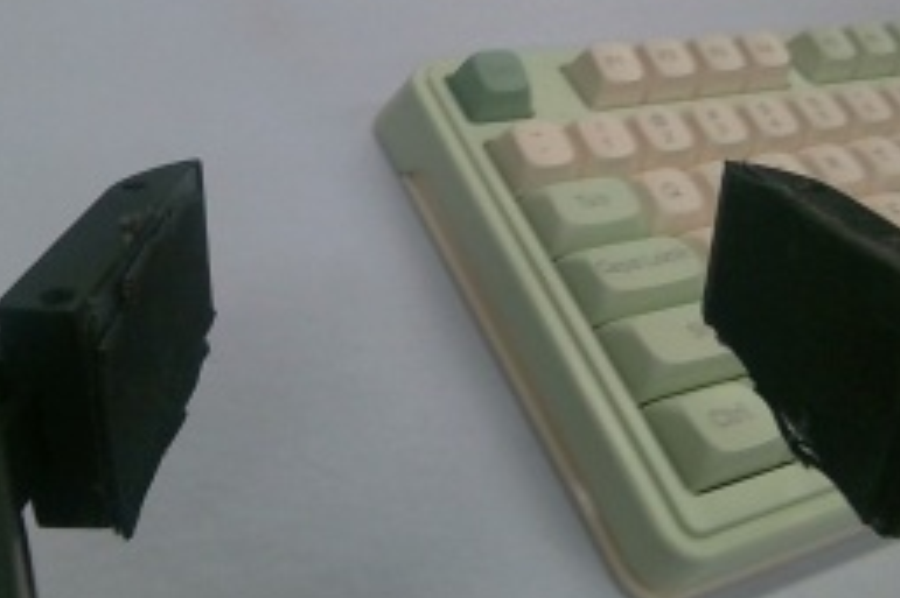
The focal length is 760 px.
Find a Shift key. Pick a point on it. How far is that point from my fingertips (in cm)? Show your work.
Where the fingertips would meet: at (449, 213), depth ~ 11.2 cm
Shift key: at (632, 278), depth ~ 16.4 cm
Ahead = object depth - fingertip depth = 16.4 - 11.2 = 5.2 cm
Right of the fingertips ~ 4.4 cm
Down from the fingertips ~ 1.5 cm
Distance = sqrt(ahead**2 + right**2 + down**2) = sqrt(5.2**2 + 4.4**2 + 1.5**2) = 7.0 cm
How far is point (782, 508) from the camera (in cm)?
14.0
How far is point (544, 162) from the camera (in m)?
0.183
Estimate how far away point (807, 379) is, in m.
0.082
